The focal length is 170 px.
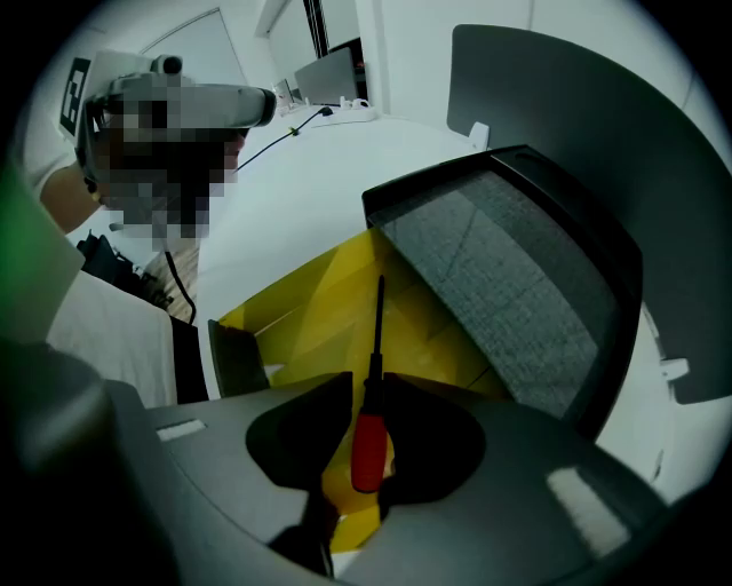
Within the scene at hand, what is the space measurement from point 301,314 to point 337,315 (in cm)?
3.7

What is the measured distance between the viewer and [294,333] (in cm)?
15.1

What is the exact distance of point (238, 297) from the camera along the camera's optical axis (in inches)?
7.21

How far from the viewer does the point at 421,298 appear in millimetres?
148

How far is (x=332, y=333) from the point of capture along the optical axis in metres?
0.15

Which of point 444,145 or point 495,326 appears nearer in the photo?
point 495,326

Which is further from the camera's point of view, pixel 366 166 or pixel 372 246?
pixel 366 166

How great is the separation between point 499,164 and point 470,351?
0.18 meters

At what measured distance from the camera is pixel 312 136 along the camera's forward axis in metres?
0.39

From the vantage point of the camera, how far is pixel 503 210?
112 mm

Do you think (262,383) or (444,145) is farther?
(444,145)

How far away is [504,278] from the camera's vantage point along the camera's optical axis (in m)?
0.09

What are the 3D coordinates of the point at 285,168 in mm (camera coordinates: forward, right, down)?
(312, -180, -262)

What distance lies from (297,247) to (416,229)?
0.489 ft

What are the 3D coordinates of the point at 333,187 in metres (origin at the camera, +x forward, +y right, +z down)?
(0.247, -0.055, -0.161)

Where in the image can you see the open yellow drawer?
(320, 301)

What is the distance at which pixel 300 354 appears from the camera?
0.14 metres

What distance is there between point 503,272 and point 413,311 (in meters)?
0.08

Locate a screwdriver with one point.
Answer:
(367,445)
